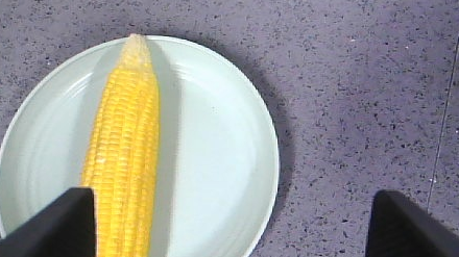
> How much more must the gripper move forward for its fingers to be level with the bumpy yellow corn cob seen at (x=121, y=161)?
~19.0 centimetres
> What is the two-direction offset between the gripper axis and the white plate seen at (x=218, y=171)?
Left: 0.8 centimetres, down: 10.9 centimetres
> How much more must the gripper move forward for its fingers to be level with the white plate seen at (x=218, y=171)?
~21.9 centimetres
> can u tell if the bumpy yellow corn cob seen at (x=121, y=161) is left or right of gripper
Left
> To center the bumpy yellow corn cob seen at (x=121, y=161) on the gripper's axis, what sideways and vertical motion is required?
Left: 6.8 centimetres, down: 8.6 centimetres
